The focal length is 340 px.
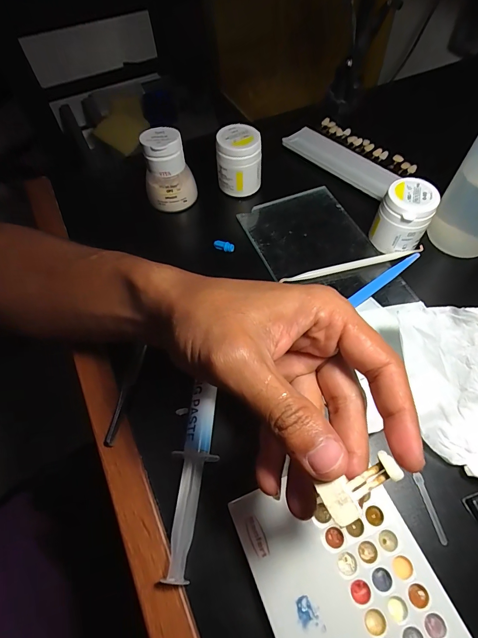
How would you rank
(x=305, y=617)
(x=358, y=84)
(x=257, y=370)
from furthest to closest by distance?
1. (x=358, y=84)
2. (x=305, y=617)
3. (x=257, y=370)

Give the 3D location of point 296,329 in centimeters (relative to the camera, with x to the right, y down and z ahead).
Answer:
(2.8, 0.5, 16.4)

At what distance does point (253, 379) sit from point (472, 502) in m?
0.180

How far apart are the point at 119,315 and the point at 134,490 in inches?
4.44

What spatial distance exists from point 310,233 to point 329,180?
0.267 ft

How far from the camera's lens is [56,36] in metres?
0.747

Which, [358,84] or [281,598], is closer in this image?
[281,598]

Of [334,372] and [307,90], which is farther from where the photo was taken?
[307,90]

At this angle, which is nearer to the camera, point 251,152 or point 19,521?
point 251,152

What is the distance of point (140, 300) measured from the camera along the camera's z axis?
0.192m

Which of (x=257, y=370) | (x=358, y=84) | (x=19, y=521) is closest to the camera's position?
(x=257, y=370)

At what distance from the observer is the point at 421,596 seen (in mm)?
180

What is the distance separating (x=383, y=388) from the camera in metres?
0.155

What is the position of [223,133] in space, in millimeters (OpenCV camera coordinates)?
(-15, -175, 332)

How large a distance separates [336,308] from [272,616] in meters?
0.167

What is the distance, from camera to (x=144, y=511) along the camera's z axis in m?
0.213

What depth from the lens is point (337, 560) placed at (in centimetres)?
19.0

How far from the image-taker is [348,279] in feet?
1.010

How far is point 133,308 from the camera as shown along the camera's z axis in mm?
199

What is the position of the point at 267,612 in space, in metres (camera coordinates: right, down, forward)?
(0.015, 0.157, 0.180)

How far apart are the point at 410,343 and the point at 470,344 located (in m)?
0.036

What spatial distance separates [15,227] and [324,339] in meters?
0.234

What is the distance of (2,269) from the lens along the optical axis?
0.238m
